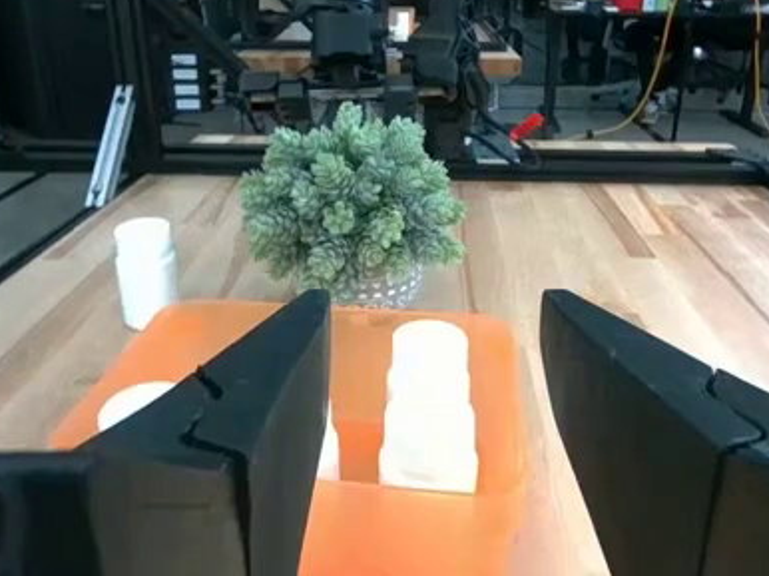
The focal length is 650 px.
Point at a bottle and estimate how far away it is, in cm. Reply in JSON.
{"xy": [146, 266], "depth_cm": 43.5}
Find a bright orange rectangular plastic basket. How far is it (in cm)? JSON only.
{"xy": [385, 529], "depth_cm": 23.4}
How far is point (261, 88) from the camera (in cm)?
56.7
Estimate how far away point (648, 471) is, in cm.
7.3
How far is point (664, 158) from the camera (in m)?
0.791
